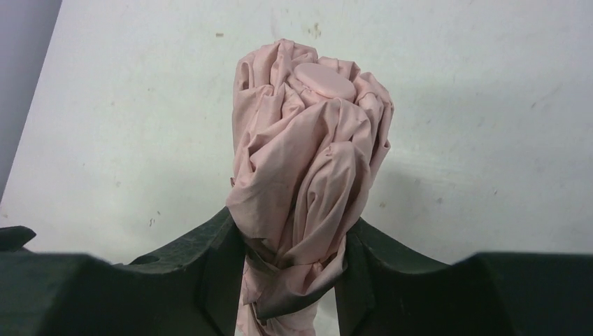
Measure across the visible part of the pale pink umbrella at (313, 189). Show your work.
True size ≈ 4.2 cm
Opposite edges: (234, 185), (368, 193)
Size in pixels = √((368 - 234)² + (193 - 185)²) = 134 px
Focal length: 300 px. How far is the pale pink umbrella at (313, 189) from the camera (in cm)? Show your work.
Depth = focal length × true size / size in pixels = 300 × 4.2 / 134 = 9.4 cm
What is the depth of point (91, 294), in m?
0.038
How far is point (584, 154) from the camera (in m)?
0.202
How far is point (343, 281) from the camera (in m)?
0.110
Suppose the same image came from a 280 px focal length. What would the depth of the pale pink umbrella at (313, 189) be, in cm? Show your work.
Depth = focal length × true size / size in pixels = 280 × 4.2 / 134 = 8.8 cm
